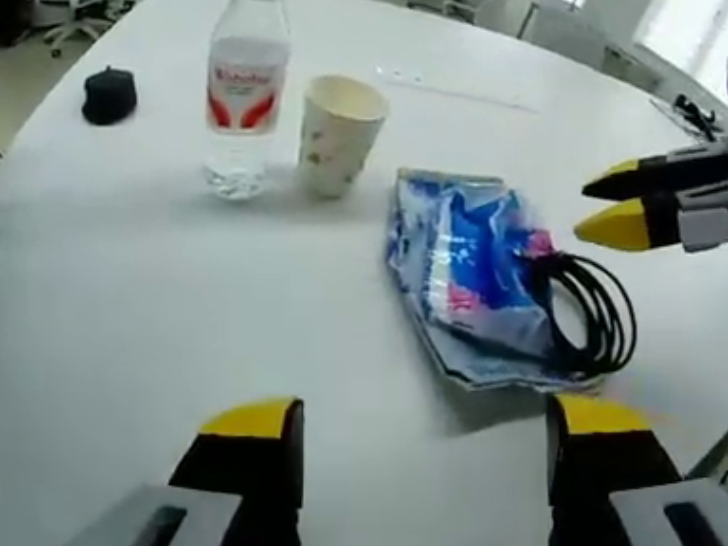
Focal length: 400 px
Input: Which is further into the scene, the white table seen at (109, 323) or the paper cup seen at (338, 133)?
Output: paper cup
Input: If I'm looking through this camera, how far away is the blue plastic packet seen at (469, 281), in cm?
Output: 27.4
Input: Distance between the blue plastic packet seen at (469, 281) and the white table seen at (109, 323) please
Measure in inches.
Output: 9.4
